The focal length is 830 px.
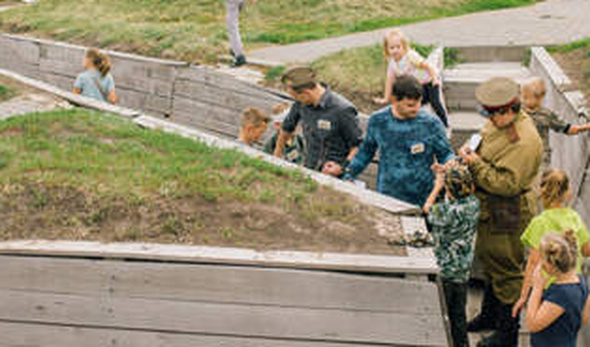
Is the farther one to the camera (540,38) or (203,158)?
(540,38)

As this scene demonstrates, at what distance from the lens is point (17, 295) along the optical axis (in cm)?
535

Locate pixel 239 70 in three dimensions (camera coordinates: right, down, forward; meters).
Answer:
(-0.74, -1.39, 11.08)

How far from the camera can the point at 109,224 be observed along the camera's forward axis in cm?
569

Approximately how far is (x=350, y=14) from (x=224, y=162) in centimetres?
851

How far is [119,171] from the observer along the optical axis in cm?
643

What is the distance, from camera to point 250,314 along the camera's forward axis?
16.7 ft

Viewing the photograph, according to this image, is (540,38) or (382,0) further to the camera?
(382,0)

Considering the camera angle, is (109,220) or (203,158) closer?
(109,220)

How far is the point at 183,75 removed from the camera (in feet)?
37.2

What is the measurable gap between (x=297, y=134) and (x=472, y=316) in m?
2.30

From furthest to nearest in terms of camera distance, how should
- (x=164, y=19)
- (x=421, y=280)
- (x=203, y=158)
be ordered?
(x=164, y=19) > (x=203, y=158) > (x=421, y=280)

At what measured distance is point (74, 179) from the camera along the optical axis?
622 centimetres

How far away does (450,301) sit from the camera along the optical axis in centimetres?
616

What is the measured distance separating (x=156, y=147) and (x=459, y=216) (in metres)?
2.74

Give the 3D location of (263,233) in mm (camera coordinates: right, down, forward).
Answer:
(-206, 399, 5586)

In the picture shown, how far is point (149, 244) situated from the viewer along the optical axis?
5333 millimetres

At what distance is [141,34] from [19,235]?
8.13 meters

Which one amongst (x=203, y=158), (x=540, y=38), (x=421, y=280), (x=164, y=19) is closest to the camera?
(x=421, y=280)

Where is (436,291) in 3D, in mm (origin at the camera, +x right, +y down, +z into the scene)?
(845, 702, 4977)

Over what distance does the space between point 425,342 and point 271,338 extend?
92 centimetres

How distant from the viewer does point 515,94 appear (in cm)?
579

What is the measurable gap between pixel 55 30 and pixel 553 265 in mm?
11650
